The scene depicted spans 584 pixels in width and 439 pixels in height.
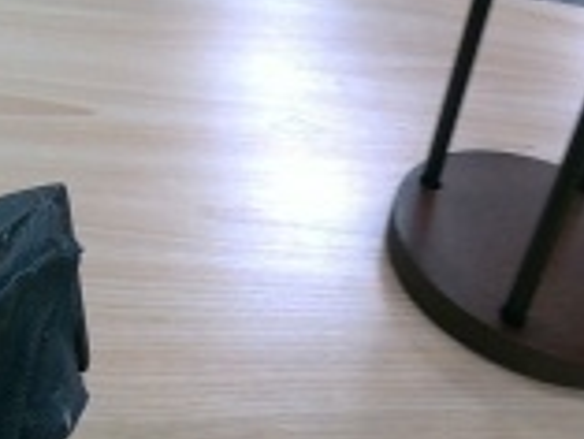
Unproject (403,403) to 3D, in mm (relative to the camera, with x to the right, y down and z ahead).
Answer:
(29, 47, 206)

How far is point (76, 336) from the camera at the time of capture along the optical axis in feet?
0.301

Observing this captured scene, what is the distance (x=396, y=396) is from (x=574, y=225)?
10.1 cm

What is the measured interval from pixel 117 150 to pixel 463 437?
14.6 cm

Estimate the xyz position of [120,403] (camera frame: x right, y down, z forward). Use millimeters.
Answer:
(-38, 42, 193)

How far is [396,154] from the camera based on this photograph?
1.002 feet

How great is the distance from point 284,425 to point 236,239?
0.070 m

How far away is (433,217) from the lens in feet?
0.839

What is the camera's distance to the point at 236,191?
26.7cm

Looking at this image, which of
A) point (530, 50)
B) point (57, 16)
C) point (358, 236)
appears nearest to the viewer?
point (358, 236)

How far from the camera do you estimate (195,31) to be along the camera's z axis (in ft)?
1.175

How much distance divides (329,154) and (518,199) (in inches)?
2.78

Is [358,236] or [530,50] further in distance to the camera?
[530,50]

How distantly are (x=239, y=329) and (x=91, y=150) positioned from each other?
0.090m

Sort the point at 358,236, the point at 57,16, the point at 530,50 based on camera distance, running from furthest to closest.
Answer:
the point at 530,50 > the point at 57,16 > the point at 358,236

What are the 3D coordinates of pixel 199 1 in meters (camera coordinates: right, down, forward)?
(-0.042, -0.102, 0.383)

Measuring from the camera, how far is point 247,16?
15.00 inches

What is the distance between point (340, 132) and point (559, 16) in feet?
0.781

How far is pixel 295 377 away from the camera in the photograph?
20.7cm

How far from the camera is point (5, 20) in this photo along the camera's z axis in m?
0.331

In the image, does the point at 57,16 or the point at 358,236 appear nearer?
the point at 358,236

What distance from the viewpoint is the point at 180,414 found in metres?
0.193

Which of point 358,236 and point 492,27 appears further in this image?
point 492,27
